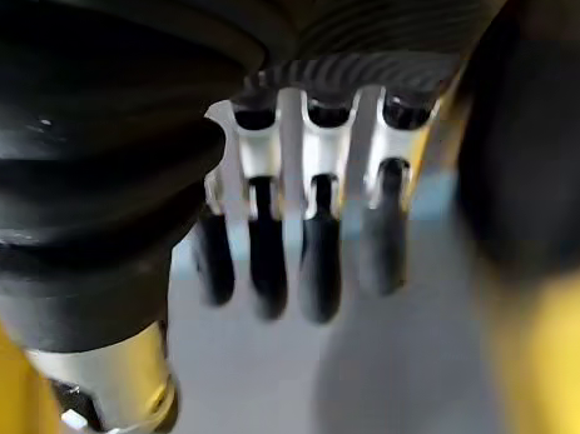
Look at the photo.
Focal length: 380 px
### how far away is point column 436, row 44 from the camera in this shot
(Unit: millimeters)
I'd estimate 90 millimeters.

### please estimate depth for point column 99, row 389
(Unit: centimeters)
About 7.3 centimeters.

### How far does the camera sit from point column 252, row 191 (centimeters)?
That's 14.9 centimeters.

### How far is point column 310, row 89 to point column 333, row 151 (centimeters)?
I get 4.7 centimeters.

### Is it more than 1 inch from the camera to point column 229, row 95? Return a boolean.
True

